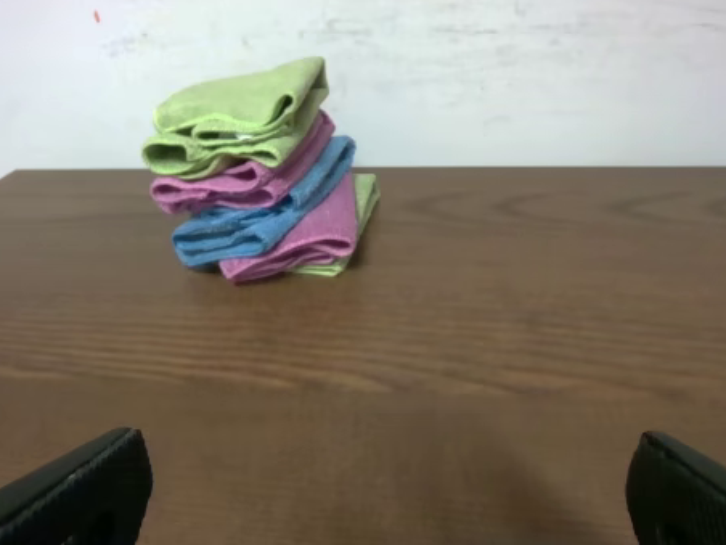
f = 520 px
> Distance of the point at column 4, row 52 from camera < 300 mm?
no
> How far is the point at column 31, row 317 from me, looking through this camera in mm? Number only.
420
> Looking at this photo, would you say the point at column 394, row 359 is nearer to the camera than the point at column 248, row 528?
no
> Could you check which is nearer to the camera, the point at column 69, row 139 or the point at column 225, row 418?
point at column 225, row 418
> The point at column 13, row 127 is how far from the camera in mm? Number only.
699
